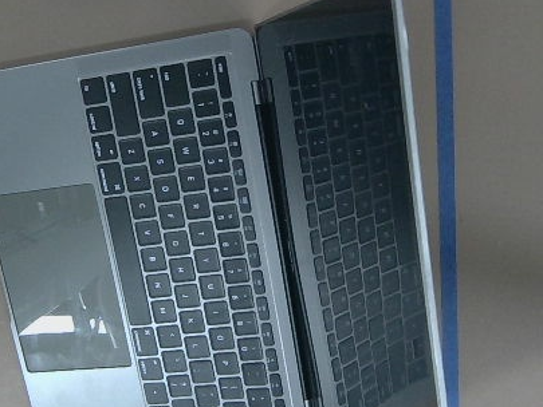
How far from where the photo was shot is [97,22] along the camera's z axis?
40.1cm

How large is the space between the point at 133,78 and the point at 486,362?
29.7 cm

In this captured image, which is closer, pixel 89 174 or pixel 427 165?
pixel 427 165

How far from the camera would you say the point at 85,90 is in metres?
0.407

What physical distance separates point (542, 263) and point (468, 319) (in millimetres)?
59

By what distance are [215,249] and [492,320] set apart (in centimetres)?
18.6

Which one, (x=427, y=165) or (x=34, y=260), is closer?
(x=427, y=165)

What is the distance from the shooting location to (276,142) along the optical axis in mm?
399

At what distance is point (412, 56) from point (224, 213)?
15.6 cm

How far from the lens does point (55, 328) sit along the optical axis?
0.458m

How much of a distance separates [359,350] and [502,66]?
19.1 cm

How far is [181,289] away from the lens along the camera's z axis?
43.3cm

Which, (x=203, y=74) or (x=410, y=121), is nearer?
(x=410, y=121)

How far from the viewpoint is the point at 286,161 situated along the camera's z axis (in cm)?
40.3

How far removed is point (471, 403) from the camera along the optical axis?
0.428 meters

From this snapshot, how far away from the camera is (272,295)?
42.5 cm

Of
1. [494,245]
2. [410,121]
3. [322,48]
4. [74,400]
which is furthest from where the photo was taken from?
[74,400]

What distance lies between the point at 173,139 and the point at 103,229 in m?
0.083

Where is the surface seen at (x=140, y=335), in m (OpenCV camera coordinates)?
(-0.094, 0.094, 0.446)

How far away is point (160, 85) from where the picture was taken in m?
0.399

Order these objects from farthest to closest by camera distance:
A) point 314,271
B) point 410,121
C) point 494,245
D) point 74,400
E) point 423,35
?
point 74,400, point 314,271, point 494,245, point 423,35, point 410,121

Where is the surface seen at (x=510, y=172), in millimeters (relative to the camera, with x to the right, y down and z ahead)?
(146, -20, 385)

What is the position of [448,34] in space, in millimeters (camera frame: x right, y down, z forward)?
(106, -101, 370)
